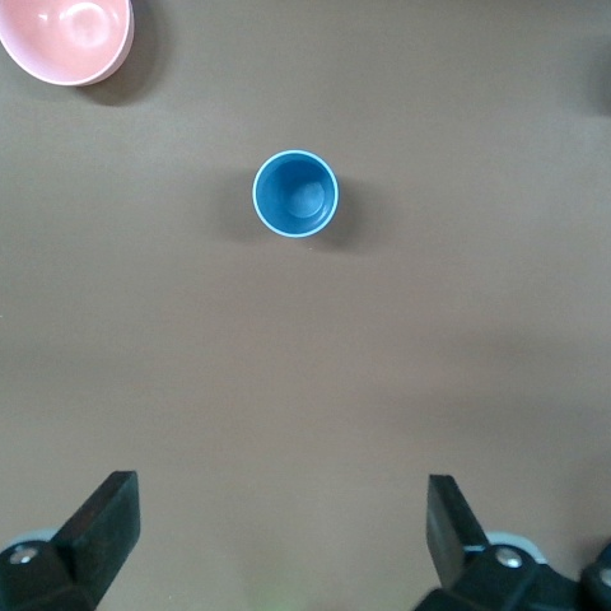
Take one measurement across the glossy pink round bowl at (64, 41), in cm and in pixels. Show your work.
Physical size ≈ 12.8 cm
Edges: (1, 42), (131, 42)
Size in the image = 131 - 1 = 130 px
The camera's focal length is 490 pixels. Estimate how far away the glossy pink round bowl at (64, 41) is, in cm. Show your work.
Depth = focal length · physical size / size in the image = 490 · 12.8 / 130 = 48.2 cm
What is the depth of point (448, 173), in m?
0.543
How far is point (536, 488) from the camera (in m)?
0.618
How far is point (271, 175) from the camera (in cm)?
48.1
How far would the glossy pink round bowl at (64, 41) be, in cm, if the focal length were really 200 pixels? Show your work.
Depth = focal length · physical size / size in the image = 200 · 12.8 / 130 = 19.7 cm
